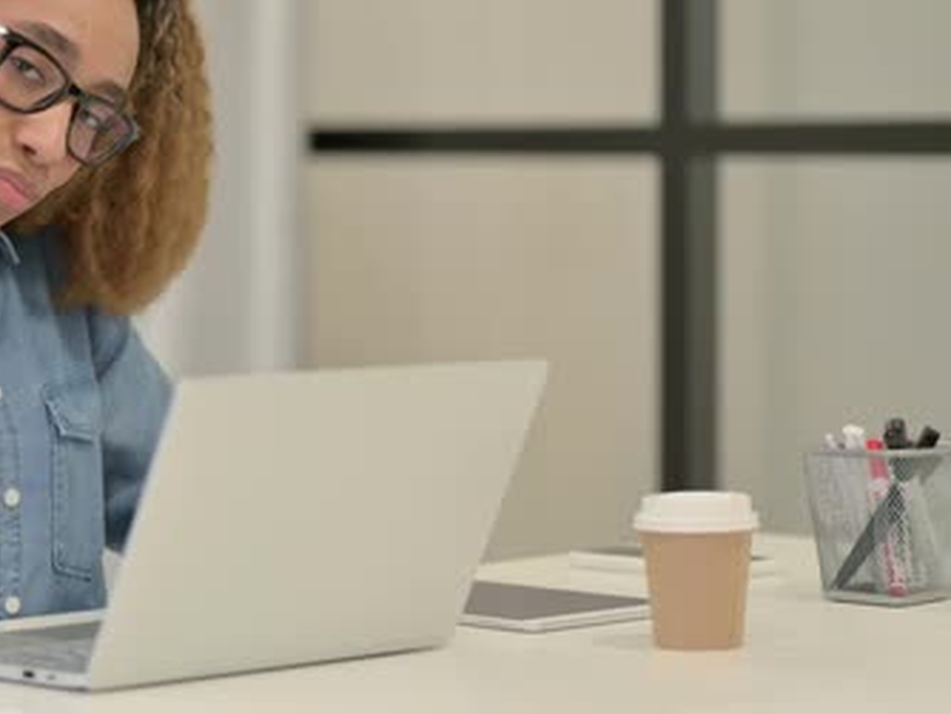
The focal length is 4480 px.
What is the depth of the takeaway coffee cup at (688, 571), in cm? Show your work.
Opposite edges: (695, 490), (695, 651)
True size across the line of sight ≈ 11.5 cm
Size in the image = 651 - 490 = 161 px
Distance = focal length × true size / size in the image = 4480 × 11.5 / 161 = 320.0 cm
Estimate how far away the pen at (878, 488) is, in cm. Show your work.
Opposite edges: (880, 440), (898, 595)
True size across the line of sight ≈ 12.0 cm
Size in the image = √((898 - 880)² + (595 - 440)²) = 156 px
Distance = focal length × true size / size in the image = 4480 × 12.0 / 156 = 344.6 cm
